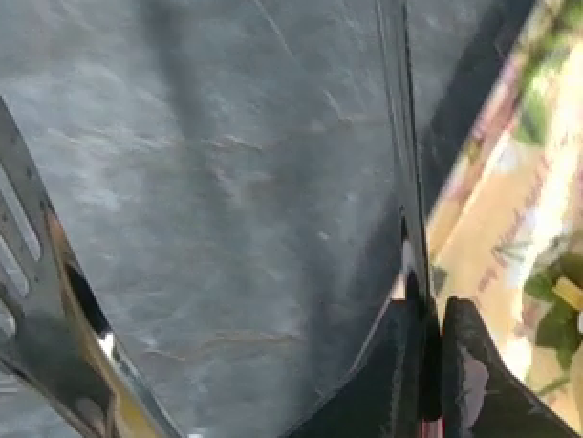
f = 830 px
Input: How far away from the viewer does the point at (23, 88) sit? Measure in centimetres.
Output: 20.1 centimetres.
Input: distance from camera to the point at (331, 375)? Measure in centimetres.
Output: 23.3 centimetres.
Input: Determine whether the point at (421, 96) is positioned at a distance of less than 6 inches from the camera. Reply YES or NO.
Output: NO.
